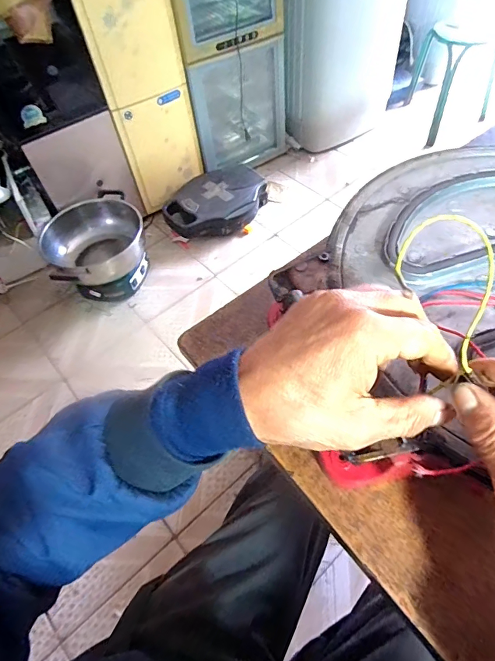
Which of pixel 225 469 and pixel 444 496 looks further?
pixel 225 469

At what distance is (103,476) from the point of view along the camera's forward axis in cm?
25.7

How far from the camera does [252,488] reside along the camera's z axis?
0.659 metres

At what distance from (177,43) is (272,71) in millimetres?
434

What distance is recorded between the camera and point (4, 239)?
1.463 m

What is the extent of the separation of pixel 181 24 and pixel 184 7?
48mm

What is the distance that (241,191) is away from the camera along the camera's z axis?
1622 millimetres

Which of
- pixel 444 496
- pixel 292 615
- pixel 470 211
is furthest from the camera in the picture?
pixel 292 615

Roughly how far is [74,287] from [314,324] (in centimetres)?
149.8

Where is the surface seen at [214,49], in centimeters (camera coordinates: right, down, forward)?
(-11.4, -98.1, 142.5)

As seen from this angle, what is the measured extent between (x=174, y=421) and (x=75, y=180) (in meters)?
1.475

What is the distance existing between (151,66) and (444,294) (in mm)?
1405

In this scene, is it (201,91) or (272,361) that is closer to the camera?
(272,361)

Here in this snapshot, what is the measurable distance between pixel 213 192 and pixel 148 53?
49.6 cm

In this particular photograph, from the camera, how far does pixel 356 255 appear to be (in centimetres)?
35.3

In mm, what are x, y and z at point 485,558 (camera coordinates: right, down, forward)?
(174, 165, 298)

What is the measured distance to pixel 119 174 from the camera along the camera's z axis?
1.547m

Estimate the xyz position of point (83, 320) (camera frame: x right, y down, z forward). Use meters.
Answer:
(-0.553, -0.036, 1.456)

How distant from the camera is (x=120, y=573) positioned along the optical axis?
1.068 meters

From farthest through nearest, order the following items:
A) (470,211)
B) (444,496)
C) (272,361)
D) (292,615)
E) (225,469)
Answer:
(225,469)
(292,615)
(470,211)
(444,496)
(272,361)

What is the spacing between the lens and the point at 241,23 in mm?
1455

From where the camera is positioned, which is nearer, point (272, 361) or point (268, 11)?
point (272, 361)

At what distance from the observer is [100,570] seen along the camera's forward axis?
1.061 meters
